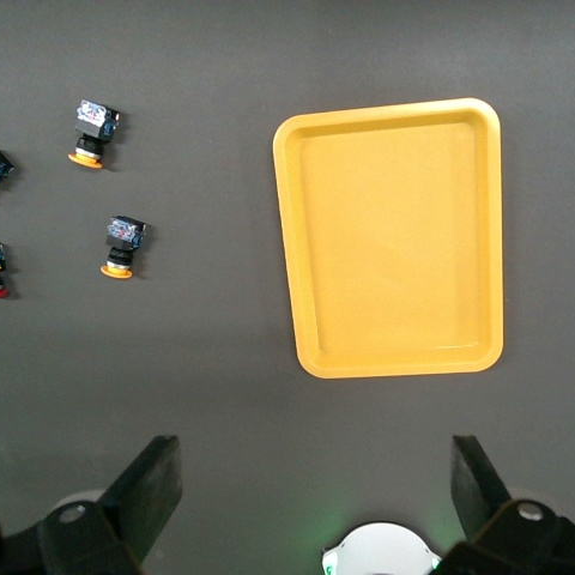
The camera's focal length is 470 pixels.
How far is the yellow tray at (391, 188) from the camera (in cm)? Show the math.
Actual size ≈ 33.3 cm
Opposite edges: (383, 107), (408, 374)
Size in the image = √((408 − 383)² + (374 − 107)²) = 268 px
Depth = focal length × actual size / size in the image = 470 × 33.3 / 268 = 58.4 cm
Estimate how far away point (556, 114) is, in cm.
54.0
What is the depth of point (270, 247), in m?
0.614
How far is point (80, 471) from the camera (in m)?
0.730
